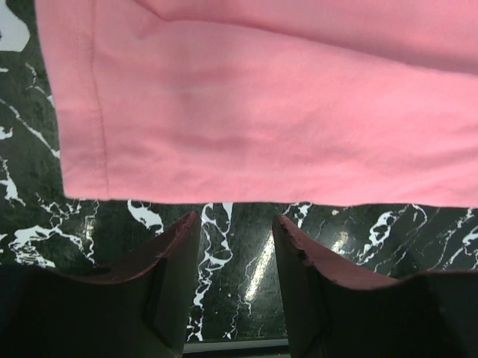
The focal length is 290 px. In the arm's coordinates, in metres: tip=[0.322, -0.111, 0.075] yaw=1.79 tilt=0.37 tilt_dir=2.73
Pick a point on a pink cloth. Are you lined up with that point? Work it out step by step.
Pink cloth: pixel (336, 102)
Going straight down, the gripper lands at: (220, 169)
Offset right in the picture ≈ 0.077 m
Offset up in the picture ≈ 0.040 m
Picture right, in the arm's axes = (cos(yaw), sin(yaw)) = (cos(1.79), sin(1.79)) = (-0.217, 0.976)
Picture up, in the arm's axes = (-sin(yaw), cos(yaw)) = (-0.976, -0.217)
Move = offset right * picture right + offset up * picture up = 0.077 * (-0.217, 0.976) + 0.040 * (-0.976, -0.217) = (-0.056, 0.066) m
New position = tip + move = (0.322, -0.111) + (-0.056, 0.066) = (0.266, -0.045) m
Length of the move = sqrt((-0.056)^2 + 0.066^2) = 0.087 m
Lined up (within 0.02 m)? 0.087 >= 0.02, so no
